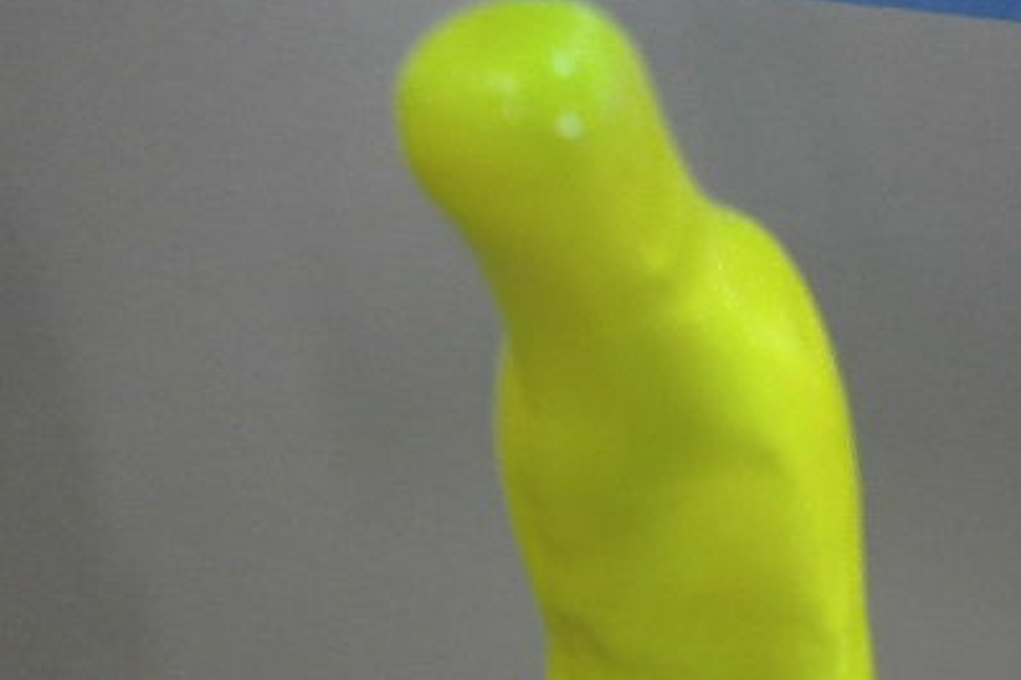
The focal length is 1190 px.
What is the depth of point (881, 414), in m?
0.352
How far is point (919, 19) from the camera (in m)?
0.369
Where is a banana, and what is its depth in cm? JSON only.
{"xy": [678, 473], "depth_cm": 10.4}
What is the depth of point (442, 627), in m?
0.321
